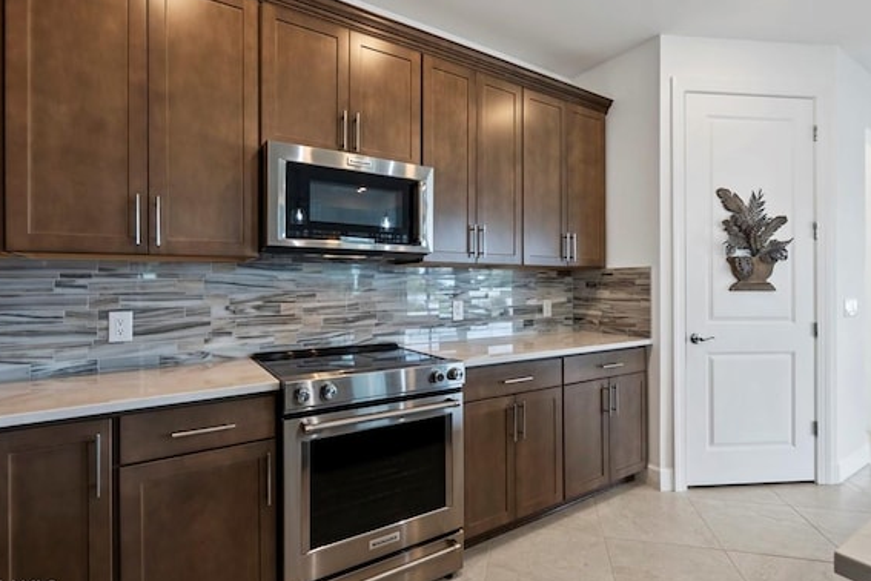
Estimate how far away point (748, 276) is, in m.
2.932
